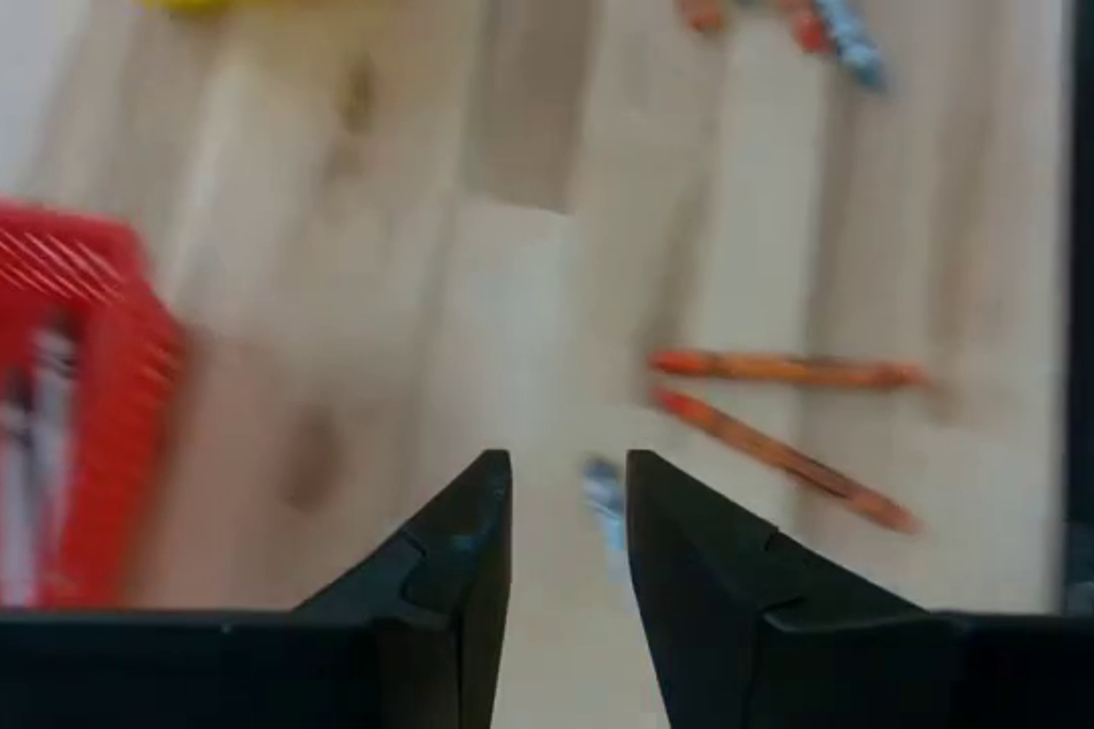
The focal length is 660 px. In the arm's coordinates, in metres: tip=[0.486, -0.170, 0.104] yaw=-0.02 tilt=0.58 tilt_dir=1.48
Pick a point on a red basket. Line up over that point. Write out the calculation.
Red basket: at (13, 252)
Spot straight below the gripper: (531, 504)
Offset right in the picture ~ -0.148 m
Offset up in the picture ~ 0.068 m
Picture right, in the arm's axes = (cos(yaw), sin(yaw)) = (cos(-0.02), sin(-0.02)) = (1.000, -0.020)
Picture up, in the arm's axes = (-sin(yaw), cos(yaw)) = (0.020, 1.000)
Move = offset right * picture right + offset up * picture up = -0.148 * (1.000, -0.020) + 0.068 * (0.020, 1.000) = (-0.147, 0.071) m
Goal = tip + move = (0.486, -0.170) + (-0.147, 0.071) = (0.339, -0.099) m
Distance to move = sqrt((-0.147)**2 + 0.071**2) = 0.163 m
Lined up before moving (within 0.02 m)? 0.163 >= 0.02, so no
